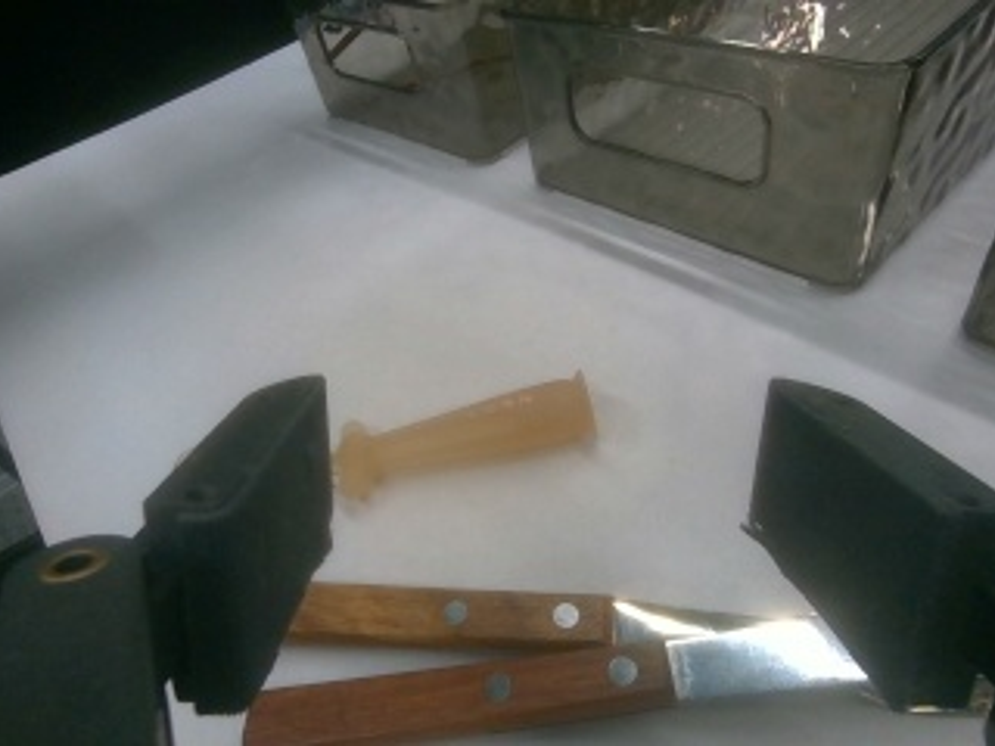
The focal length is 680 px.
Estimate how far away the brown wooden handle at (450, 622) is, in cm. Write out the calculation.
True size ≈ 1.2 cm
Endpoints: (450, 644), (452, 591)
Apparent size = √((452 − 450)² + (644 − 591)²) = 53 px
Depth = focal length × true size / apparent size = 680 × 1.2 / 53 = 15.4 cm
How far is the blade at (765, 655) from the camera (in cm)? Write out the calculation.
True size ≈ 1.3 cm
Endpoints: (763, 622), (768, 690)
Apparent size = √((768 − 763)² + (690 − 622)²) = 68 px
Depth = focal length × true size / apparent size = 680 × 1.3 / 68 = 13.0 cm
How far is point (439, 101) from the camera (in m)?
0.326
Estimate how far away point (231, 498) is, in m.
0.067
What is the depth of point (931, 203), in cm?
23.4
